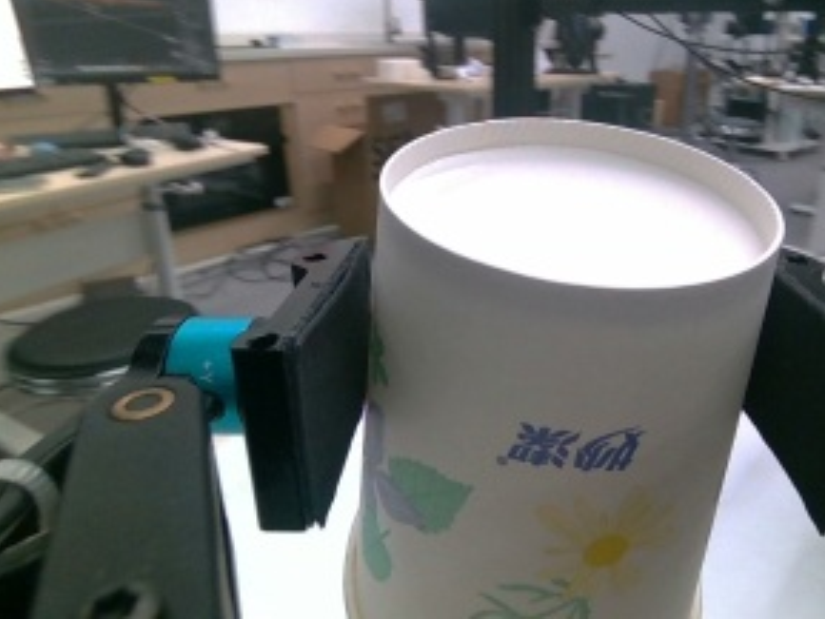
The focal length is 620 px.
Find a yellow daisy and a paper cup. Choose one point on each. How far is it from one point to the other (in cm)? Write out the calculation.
Yellow daisy: at (606, 540), depth ≈ 8.2 cm
Paper cup: at (580, 241), depth ≈ 8.0 cm
Difference in the image plane ≈ 4.0 cm
Depth difference = 8.2 − 8.0 = 0.2 cm
Straight-line distance = √(difference in the image plane² + depth difference²) = √(4.0² + 0.2²) = 4.0 cm
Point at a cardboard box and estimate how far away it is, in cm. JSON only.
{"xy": [403, 112], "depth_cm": 254.3}
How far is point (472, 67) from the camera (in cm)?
255.6
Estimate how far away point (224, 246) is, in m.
2.574
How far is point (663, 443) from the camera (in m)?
0.079
